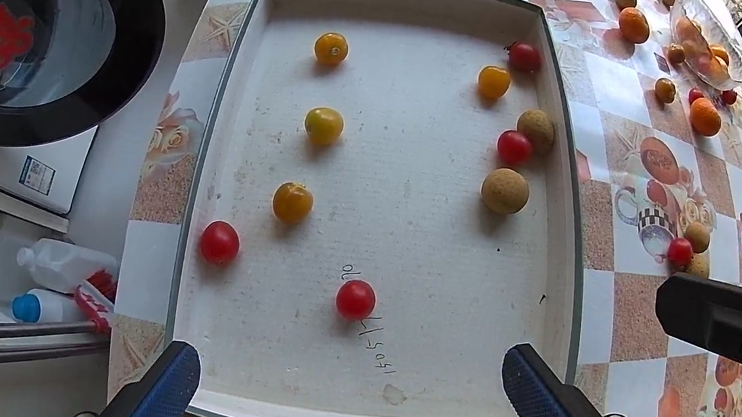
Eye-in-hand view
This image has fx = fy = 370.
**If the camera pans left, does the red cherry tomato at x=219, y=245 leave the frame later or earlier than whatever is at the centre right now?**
later

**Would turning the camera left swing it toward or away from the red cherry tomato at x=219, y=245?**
toward

